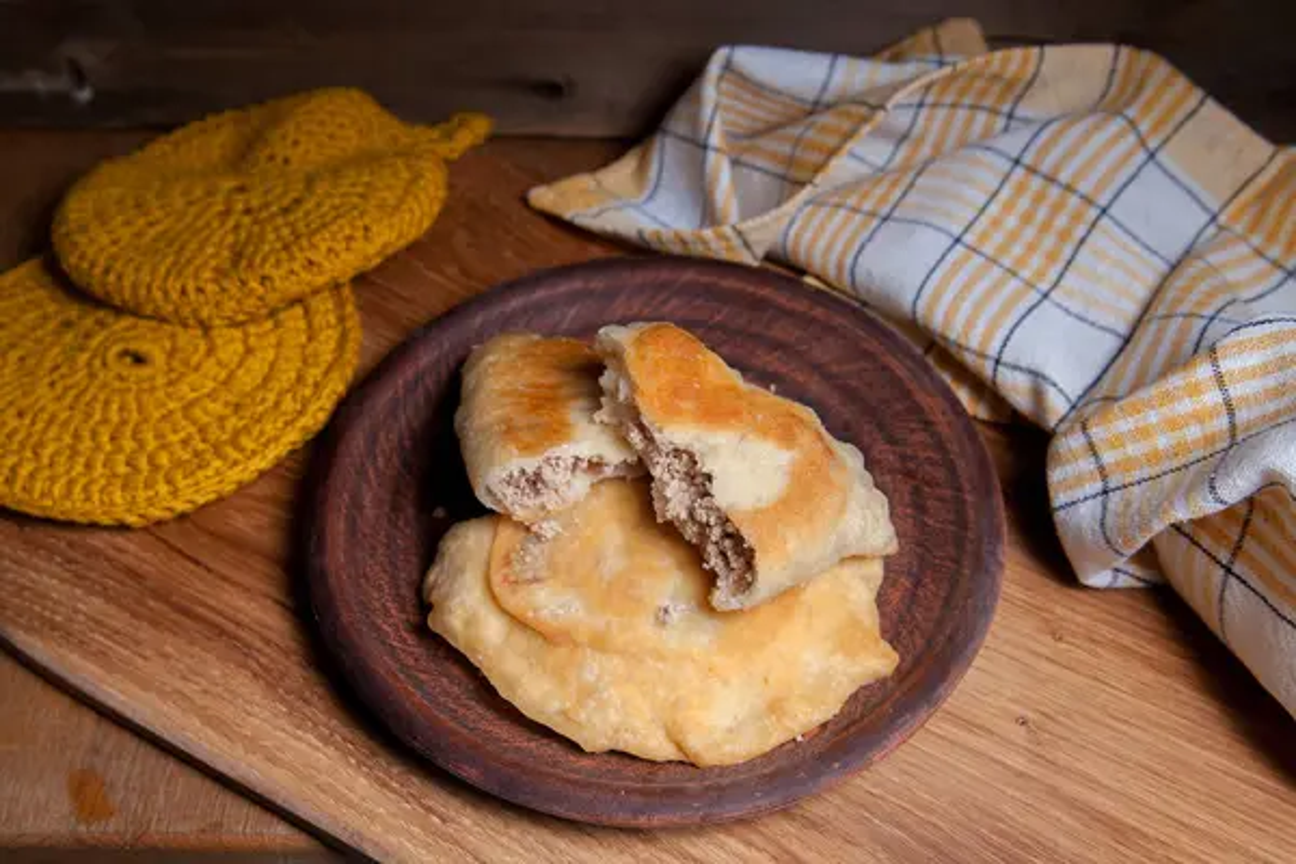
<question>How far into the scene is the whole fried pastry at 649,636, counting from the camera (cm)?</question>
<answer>68.3 cm</answer>
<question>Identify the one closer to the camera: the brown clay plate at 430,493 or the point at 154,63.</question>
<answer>the brown clay plate at 430,493</answer>
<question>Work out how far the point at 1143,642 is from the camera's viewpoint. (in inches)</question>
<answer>29.3 in</answer>
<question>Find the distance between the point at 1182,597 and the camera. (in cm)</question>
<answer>74.6 cm</answer>
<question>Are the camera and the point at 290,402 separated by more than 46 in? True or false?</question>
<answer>false</answer>
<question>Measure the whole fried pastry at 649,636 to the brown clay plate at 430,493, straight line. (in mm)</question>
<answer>113 mm</answer>
